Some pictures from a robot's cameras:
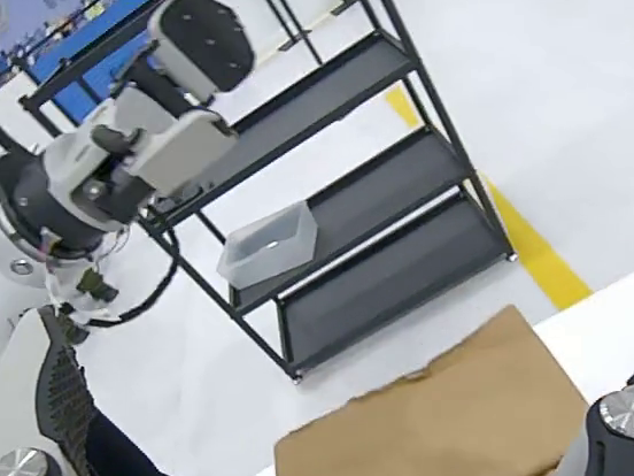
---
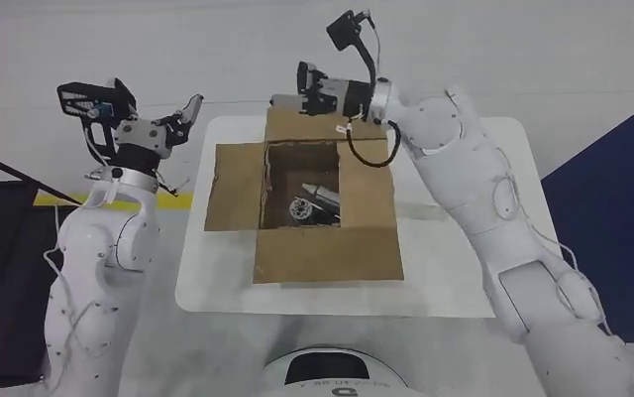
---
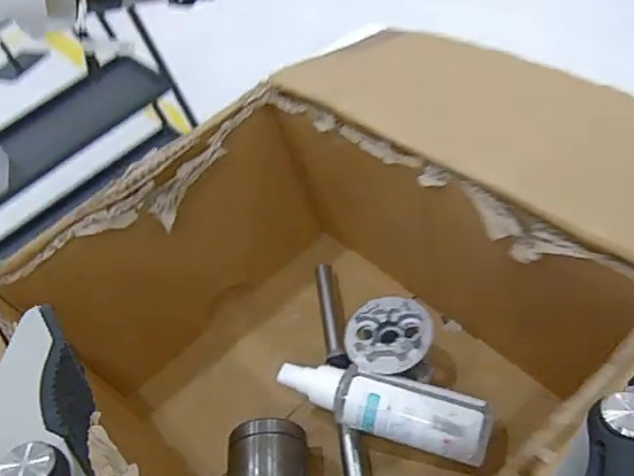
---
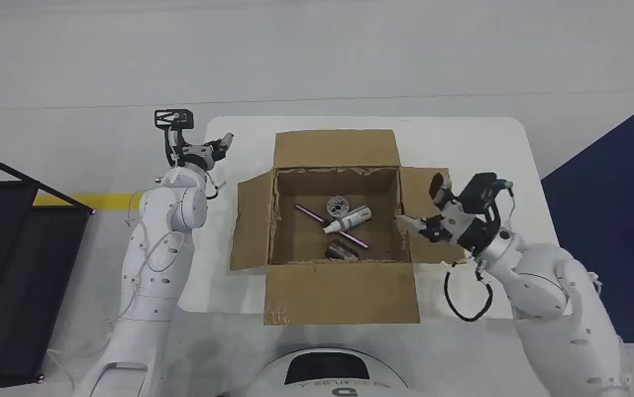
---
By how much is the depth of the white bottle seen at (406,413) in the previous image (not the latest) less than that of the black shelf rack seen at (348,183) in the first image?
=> 1.37 m
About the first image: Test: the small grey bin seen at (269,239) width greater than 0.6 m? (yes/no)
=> No
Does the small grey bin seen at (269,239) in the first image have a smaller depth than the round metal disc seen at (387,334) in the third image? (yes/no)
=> No
